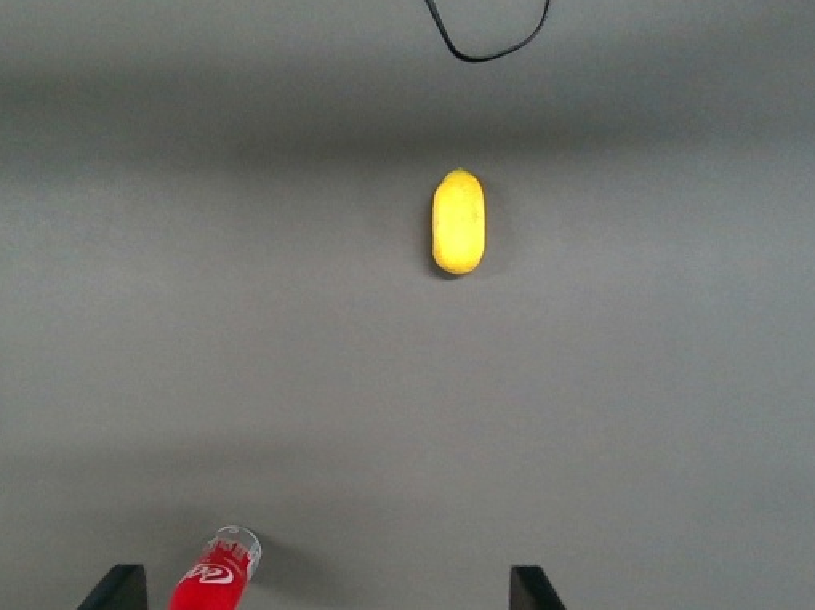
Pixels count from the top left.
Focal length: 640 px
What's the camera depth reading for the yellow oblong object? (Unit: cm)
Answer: About 50.7 centimetres
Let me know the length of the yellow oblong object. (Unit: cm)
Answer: About 8.7 centimetres
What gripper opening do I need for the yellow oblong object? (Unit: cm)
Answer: About 4.1 centimetres
